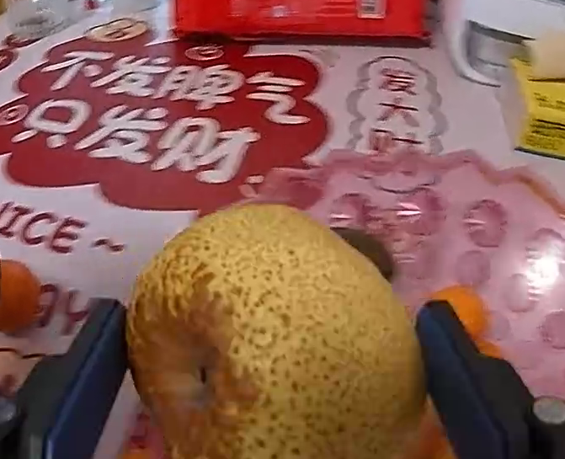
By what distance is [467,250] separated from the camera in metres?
0.302

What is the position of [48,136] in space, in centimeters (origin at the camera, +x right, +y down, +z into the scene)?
(-20.3, -7.7, 40.8)

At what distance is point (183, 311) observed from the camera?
0.317 ft

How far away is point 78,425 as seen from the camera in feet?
0.265

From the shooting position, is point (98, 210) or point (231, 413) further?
point (98, 210)

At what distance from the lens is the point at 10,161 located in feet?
1.253

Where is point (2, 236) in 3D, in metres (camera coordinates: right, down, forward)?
(-0.197, 0.009, 0.326)

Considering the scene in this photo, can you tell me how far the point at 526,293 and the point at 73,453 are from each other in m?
0.278

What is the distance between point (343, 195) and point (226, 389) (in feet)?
0.714

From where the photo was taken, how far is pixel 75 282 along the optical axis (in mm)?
305

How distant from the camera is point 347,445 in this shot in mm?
87

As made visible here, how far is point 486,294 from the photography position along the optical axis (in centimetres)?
29.6

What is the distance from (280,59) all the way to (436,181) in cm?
27.8

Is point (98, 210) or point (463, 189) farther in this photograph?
point (98, 210)

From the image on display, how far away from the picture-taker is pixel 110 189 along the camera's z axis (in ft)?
1.203

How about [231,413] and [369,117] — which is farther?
[369,117]

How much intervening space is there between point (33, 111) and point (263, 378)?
43.6cm
